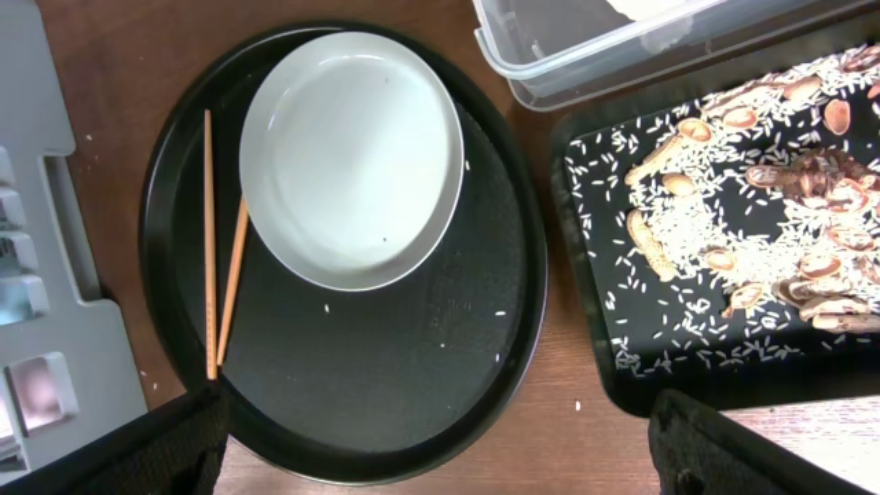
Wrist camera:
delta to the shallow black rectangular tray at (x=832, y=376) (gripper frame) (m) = right: 0.222; down: 0.098; forward: 0.126
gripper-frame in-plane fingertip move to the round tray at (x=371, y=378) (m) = left: 0.053; down: 0.175
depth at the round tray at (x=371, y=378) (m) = 0.361
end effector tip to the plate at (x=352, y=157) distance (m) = 0.279
